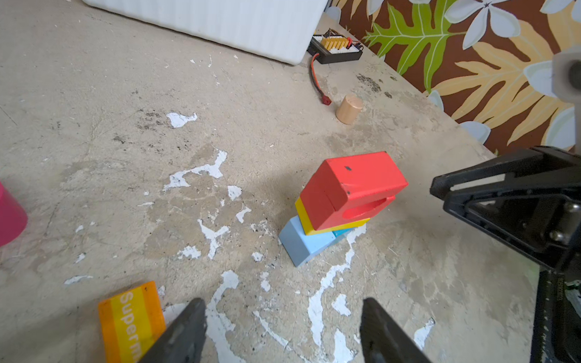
Estimate the distance between the camera and the light blue block seen at (304, 241).
1: 32.8 cm
2: 18.3 cm
Answer: 2
How far does the orange-and-yellow printed slab seen at (132, 328) lie from the point of view of this shot?
1: 3.6 cm
2: 12.9 cm
3: 6.8 cm
4: 1.9 cm
Answer: 2
camera to the spot at pixel (511, 112) distance pls
1: 28.6 cm
2: 51.9 cm
Answer: 2
